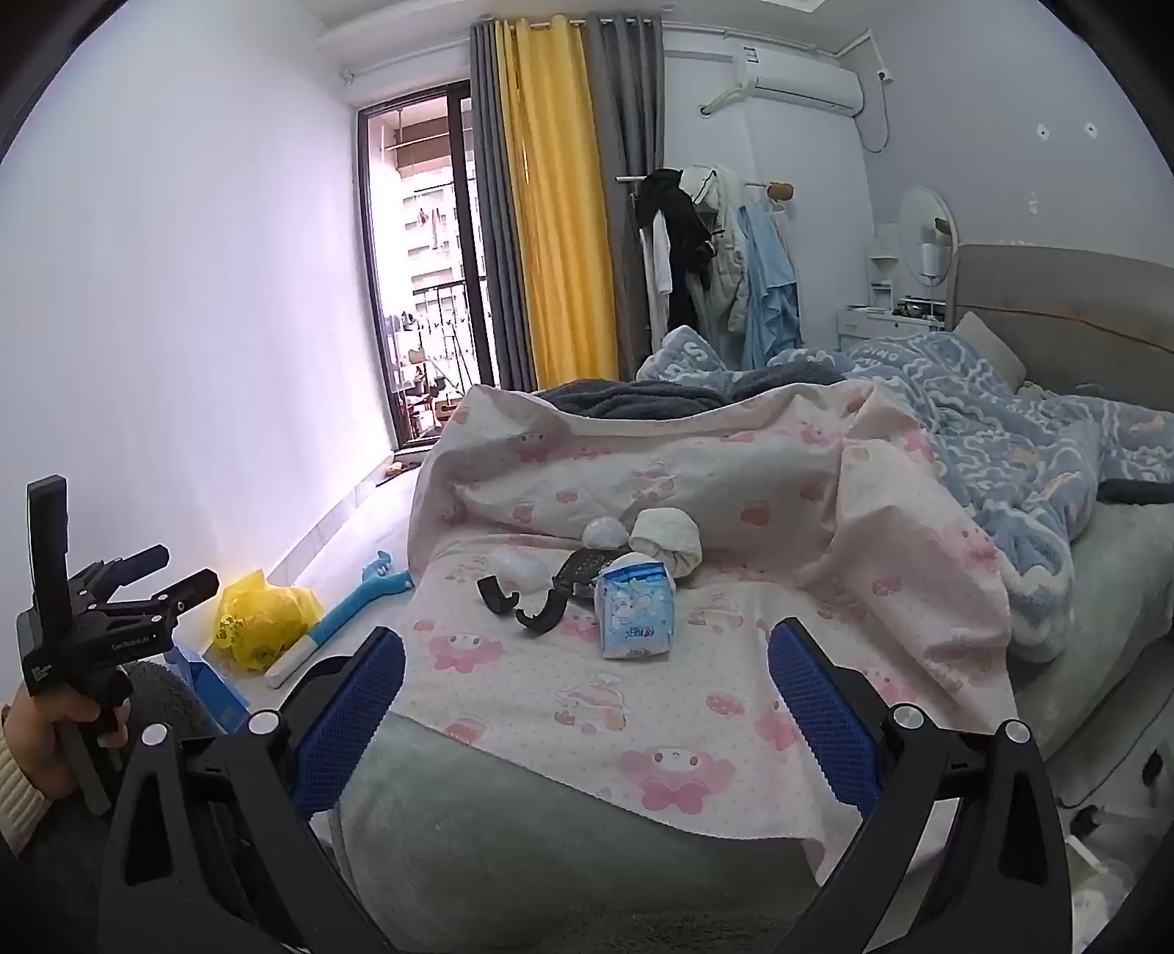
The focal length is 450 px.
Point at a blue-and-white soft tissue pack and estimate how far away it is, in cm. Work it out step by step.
Position in the image: (634, 610)
Endpoints: (594, 605), (674, 605)
Apparent size = 674 - 594 = 80 px
True size ≈ 6.4 cm
Depth = focal length × true size / apparent size = 450 × 6.4 / 80 = 36.0 cm
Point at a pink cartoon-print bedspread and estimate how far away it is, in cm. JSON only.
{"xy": [660, 734], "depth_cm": 26.9}
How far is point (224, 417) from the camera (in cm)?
106.7
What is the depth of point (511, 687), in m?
0.32
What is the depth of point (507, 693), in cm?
31.4
